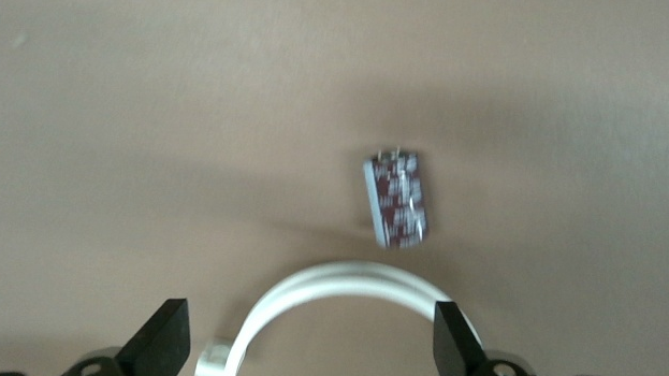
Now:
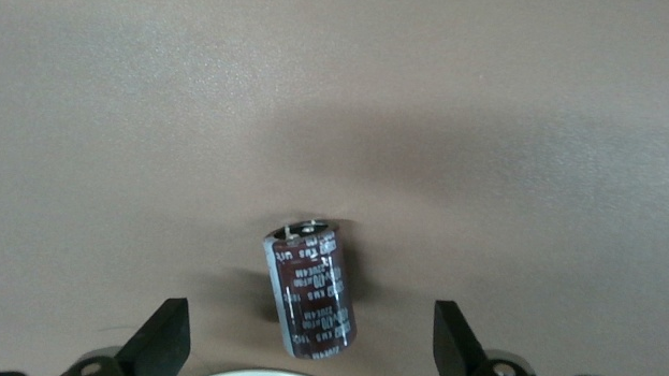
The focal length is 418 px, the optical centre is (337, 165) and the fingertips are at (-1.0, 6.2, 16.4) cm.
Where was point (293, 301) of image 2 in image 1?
[387, 205]
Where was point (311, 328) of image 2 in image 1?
[400, 224]
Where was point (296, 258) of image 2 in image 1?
[390, 174]
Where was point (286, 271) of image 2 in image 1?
[383, 183]
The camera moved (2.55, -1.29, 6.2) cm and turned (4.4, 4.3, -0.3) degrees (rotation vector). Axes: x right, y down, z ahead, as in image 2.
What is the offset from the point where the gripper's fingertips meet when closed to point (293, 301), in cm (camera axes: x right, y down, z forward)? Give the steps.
Match in image 1: (387, 205)
Lens distortion: small
Without the rotation = (387, 205) rotated by (-4.4, -4.3, 0.3) degrees = (355, 238)
Parallax in y = 238 - 301 = -63 px
Pixels from centre = 238 - 165 = 73 px
Depth = (focal length * move down - pixels from centre * move ahead) / parallax = (418 * (-1.29) - 73 * 6.2) / (-63) = (-539.22 - 452.6) / (-63) = -991.82 / (-63) = 15.7 cm
Right of the camera = (x - centre x) * depth / focal length = (293 - 337) * 15.7 / 418 = -1.7 cm
Down from the camera = (y - centre y) * depth / focal length = (301 - 165) * 15.7 / 418 = 5.1 cm
From the fingertips = (right, down, depth) - fingertips = (-1.7, 5.1, 15.7) - (-1.0, 6.2, 16.4) = (-0.7, -1.1, -0.7) cm
Is that point where the fingertips would close? maybe
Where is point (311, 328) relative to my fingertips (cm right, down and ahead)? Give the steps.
Match in image 1: (400, 224)
Lens distortion: small
Without the rotation = (400, 224) rotated by (-4.4, -4.3, 0.3) degrees = (368, 257)
Parallax in y = 257 - 328 = -71 px
Pixels from centre = 257 - 165 = 92 px
Depth = (focal length * move down - pixels from centre * move ahead) / parallax = (418 * (-1.29) - 92 * 6.2) / (-71) = (-539.22 - 570.4) / (-71) = -1109.62 / (-71) = 15.6 cm
Right of the camera = (x - centre x) * depth / focal length = (311 - 337) * 15.6 / 418 = -1.0 cm
Down from the camera = (y - centre y) * depth / focal length = (328 - 165) * 15.6 / 418 = 6.1 cm
From the fingertips = (right, down, depth) - fingertips = (-1.0, 6.1, 15.6) - (-1.0, 6.2, 16.4) = (0.0, -0.1, -0.8) cm
Is that point where the fingertips would close? yes
